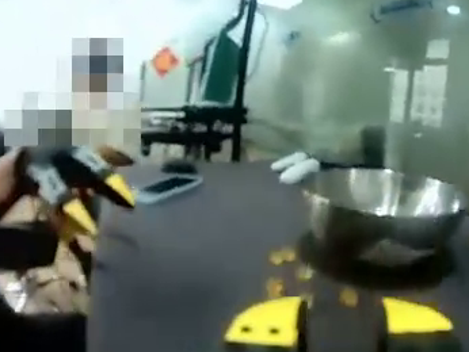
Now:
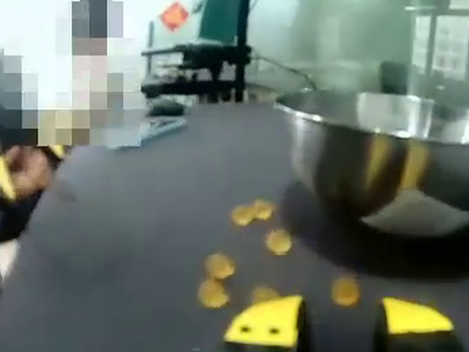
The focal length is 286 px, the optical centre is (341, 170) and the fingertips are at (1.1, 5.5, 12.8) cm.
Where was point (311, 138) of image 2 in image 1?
[322, 213]
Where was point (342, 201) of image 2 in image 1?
[343, 246]
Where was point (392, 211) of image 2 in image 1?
[373, 249]
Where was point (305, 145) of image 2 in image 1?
[319, 218]
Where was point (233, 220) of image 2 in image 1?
[270, 261]
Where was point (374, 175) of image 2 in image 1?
[363, 233]
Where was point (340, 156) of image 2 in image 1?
[341, 223]
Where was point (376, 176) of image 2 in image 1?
[364, 234]
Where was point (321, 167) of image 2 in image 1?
[329, 228]
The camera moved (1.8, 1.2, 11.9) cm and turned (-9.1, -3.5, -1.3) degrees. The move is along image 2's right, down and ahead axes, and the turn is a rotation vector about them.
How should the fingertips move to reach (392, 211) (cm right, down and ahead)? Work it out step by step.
Same point in image 1: (373, 249)
Lens distortion: small
With the camera's turn undone = (373, 249) rotated by (9.1, 3.5, 1.3) degrees = (388, 203)
Parallax in y = 203 - 211 = -8 px, too small to triangulate
Depth by eye: about 14.6 cm
Right of the camera = (x - centre x) * depth / focal length = (392 - 341) * 14.6 / 286 = 2.6 cm
Down from the camera = (y - centre y) * depth / focal length = (211 - 170) * 14.6 / 286 = 2.1 cm
Offset = (right, down, depth) - fingertips = (2.6, 2.1, 14.6) - (1.1, 5.5, 12.8) = (1.5, -3.4, 1.8) cm
Between the fingers? no
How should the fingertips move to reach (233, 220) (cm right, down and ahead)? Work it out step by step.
Same point in image 1: (270, 261)
Lens distortion: small
With the camera's turn undone = (270, 261) rotated by (9.1, 3.5, 1.3) degrees = (289, 211)
Parallax in x = 289 - 233 = 56 px
Pixels from centre = 289 - 341 = -52 px
Depth = (focal length * move right - pixels from centre * move ahead) / parallax = (286 * 1.8 - (-52) * 11.9) / 56 = (514.8 - (-618.8)) / 56 = 1133.6 / 56 = 20.2 cm
Right of the camera: about -8.1 cm
Down from the camera: about 3.7 cm
Offset = (right, down, depth) - fingertips = (-8.1, 3.7, 20.2) - (1.1, 5.5, 12.8) = (-9.2, -1.8, 7.4) cm
Between the fingers? no
